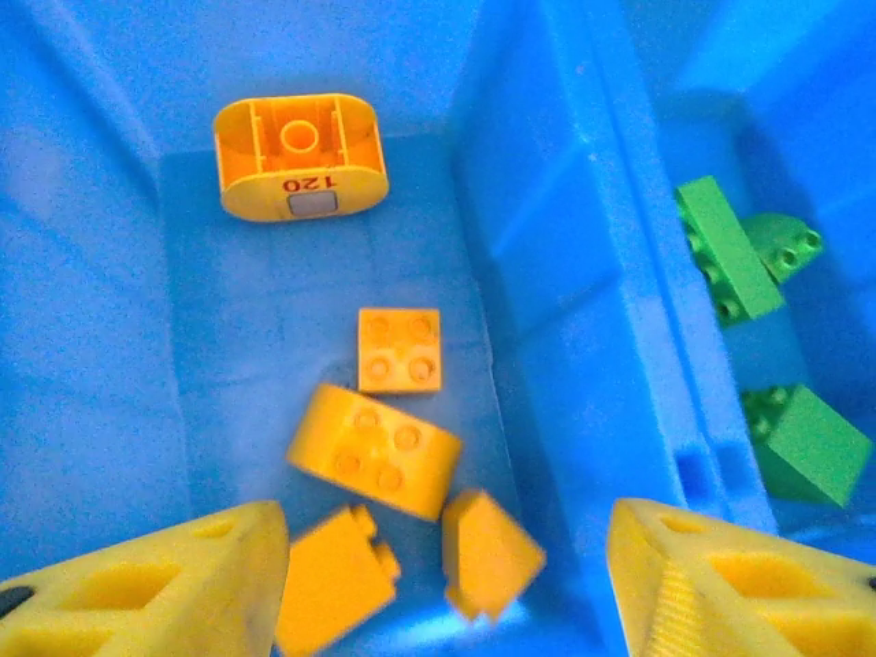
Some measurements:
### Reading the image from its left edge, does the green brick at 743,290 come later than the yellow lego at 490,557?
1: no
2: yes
2: yes

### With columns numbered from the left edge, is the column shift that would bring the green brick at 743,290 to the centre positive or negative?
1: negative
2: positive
1: negative

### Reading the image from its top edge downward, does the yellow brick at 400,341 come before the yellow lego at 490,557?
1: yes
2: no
1: yes

